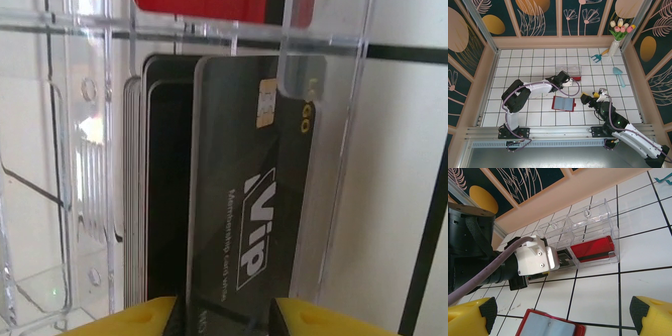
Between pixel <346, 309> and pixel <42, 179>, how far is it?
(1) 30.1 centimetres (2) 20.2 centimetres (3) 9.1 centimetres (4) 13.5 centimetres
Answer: 2
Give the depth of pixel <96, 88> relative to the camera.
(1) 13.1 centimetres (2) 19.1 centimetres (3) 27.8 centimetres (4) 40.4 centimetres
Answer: 2
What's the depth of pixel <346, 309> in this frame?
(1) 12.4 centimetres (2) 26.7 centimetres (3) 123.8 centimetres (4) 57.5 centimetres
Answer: 1
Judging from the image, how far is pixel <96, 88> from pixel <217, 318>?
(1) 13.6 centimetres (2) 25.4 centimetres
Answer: 1
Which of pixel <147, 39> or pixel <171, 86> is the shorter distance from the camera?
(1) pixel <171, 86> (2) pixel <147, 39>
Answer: 1
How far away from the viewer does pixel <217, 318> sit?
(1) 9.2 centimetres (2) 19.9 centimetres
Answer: 1
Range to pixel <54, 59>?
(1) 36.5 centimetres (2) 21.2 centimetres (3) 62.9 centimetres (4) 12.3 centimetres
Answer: 2
